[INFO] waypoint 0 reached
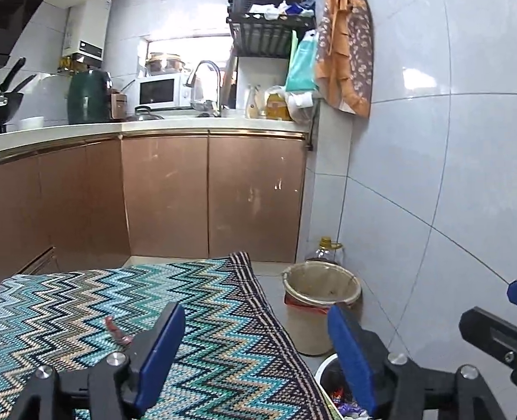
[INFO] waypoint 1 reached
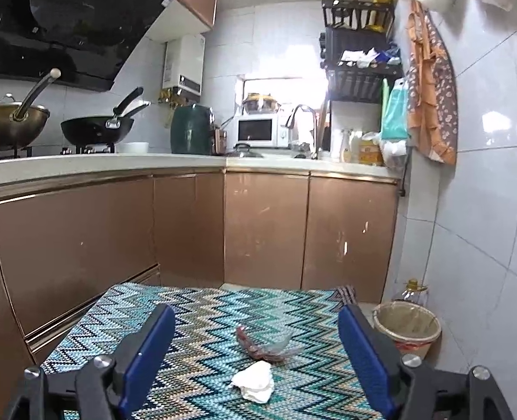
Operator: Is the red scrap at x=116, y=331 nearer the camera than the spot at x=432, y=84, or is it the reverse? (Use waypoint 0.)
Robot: The red scrap at x=116, y=331.
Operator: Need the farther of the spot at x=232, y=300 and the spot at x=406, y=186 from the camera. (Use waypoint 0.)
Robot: The spot at x=406, y=186.
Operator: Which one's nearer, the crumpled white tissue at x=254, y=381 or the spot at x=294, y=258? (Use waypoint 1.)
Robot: The crumpled white tissue at x=254, y=381.
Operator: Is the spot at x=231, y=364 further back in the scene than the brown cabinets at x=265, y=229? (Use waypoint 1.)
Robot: No.
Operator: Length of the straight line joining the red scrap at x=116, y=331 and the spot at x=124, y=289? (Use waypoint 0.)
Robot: ~15.7 cm.
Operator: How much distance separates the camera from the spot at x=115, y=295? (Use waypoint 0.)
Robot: ~42.4 cm.
